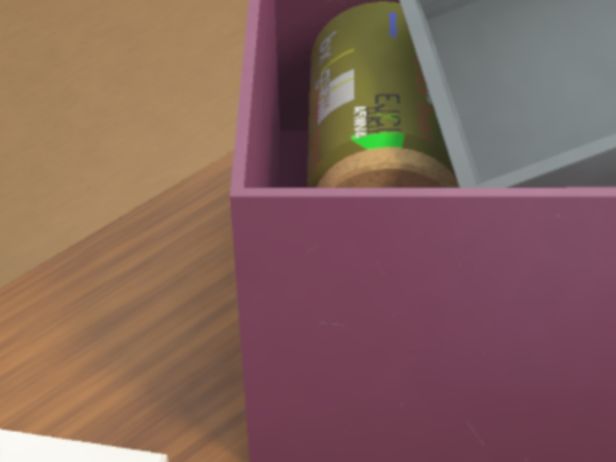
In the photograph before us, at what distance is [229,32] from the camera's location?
2.62m

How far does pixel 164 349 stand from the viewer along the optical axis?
0.74m

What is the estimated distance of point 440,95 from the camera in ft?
2.10

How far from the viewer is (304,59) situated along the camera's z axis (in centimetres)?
83.5

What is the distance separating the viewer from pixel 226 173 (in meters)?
0.85

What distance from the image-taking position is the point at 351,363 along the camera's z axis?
2.083ft

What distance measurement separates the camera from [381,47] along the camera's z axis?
0.72m

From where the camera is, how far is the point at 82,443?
682 mm

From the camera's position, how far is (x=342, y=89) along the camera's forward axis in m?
0.71
